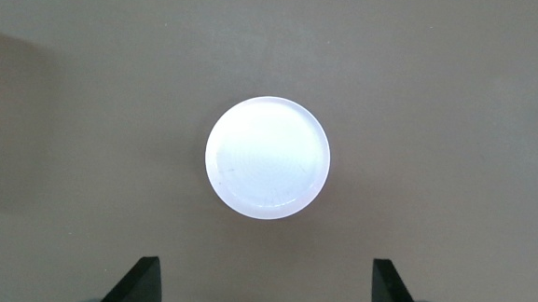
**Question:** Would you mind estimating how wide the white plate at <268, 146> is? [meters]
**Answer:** 0.186 m.

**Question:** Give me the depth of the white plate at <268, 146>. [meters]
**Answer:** 0.548 m.

